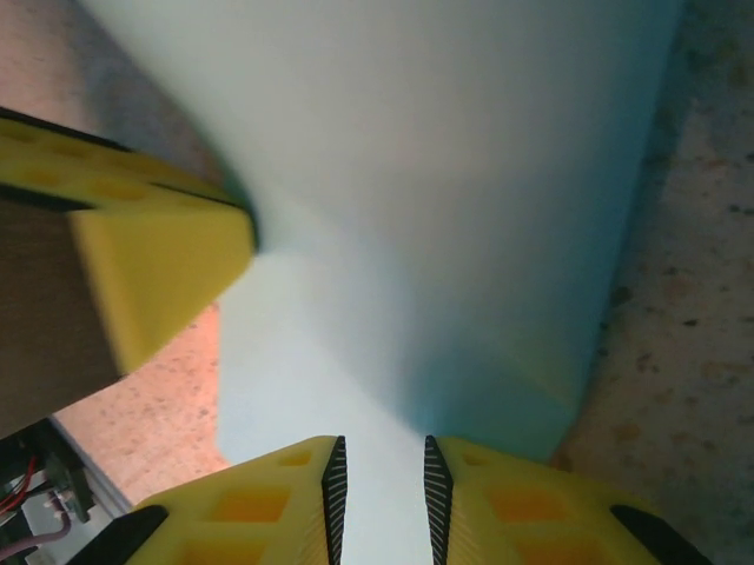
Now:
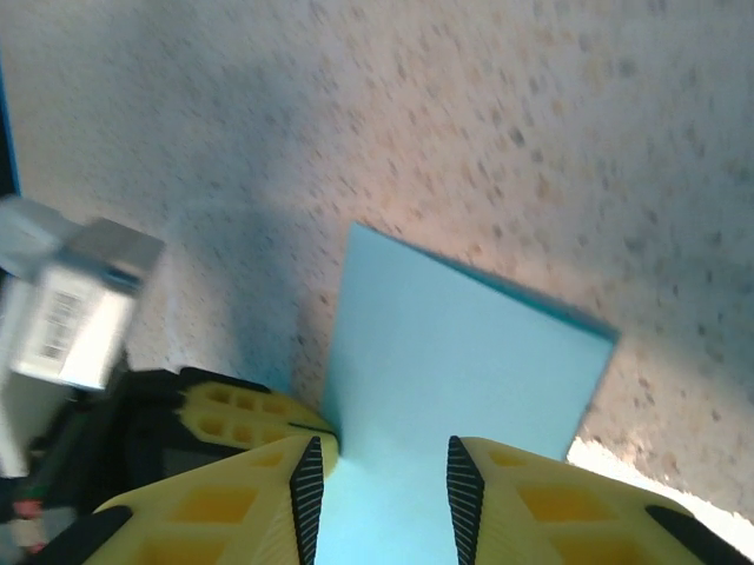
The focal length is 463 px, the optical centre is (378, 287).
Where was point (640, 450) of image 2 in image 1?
moved
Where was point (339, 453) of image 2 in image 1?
[261, 251]
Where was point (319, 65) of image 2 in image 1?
out of view
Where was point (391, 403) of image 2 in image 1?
[342, 107]
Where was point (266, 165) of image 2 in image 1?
out of view
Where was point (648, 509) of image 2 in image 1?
on the gripper
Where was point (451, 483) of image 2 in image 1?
on the gripper
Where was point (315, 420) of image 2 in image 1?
[212, 192]
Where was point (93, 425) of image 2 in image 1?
moved
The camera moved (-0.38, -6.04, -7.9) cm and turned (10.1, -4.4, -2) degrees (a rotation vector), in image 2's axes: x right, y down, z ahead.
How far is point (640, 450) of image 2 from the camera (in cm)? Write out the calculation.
Same point in image 1: it moved, so can't triangulate
Depth by eye: about 11.2 cm
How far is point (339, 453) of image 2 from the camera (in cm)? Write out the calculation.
Same point in image 1: (261, 251)
Lens distortion: small
With the camera's turn undone = (261, 251) rotated by (-10.1, 4.4, 2) degrees = (298, 329)
Shift in y = 329 - 453 = -124 px
Pixels from centre = 329 - 287 = 42 px
Depth = (focal length * move down - pixels from centre * move ahead) / shift = (463 * (-6.04) - 42 * (-7.9)) / (-124) = (-2796.52 - (-331.8)) / (-124) = -2464.72 / (-124) = 19.9 cm
